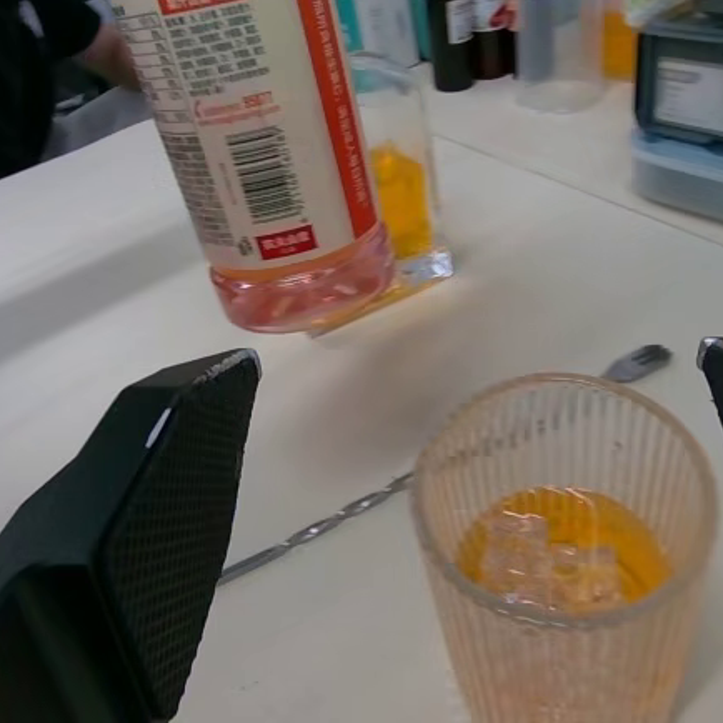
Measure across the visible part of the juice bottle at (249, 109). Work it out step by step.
Actual span ≈ 6.2 cm
Endpoints: (162, 140), (348, 76)
Span in pixels = √((348 − 162)² + (140 − 76)²) = 197 px
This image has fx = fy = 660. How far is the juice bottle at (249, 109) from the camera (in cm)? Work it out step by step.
Distance from the camera = focal length × actual span ÷ span in pixels = 660 × 6.2 ÷ 197 = 20.8 cm
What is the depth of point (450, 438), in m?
0.165
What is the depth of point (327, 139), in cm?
21.1
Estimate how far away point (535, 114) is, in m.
0.520
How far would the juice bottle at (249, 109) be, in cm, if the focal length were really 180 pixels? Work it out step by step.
Distance from the camera = focal length × actual span ÷ span in pixels = 180 × 6.2 ÷ 197 = 5.7 cm
